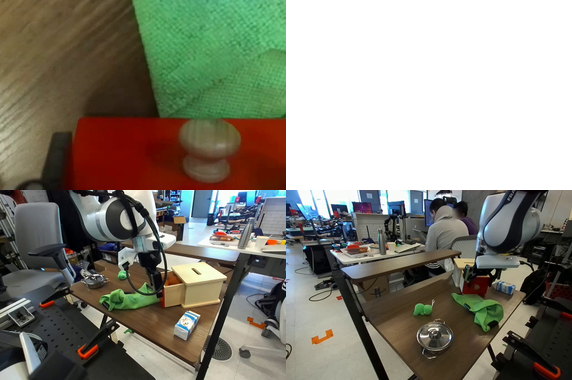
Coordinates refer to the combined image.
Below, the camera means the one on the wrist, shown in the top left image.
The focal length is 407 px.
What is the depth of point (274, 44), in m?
0.186
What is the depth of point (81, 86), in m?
0.209
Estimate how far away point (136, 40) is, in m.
0.195
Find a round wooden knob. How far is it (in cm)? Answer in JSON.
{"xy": [209, 145], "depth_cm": 15.9}
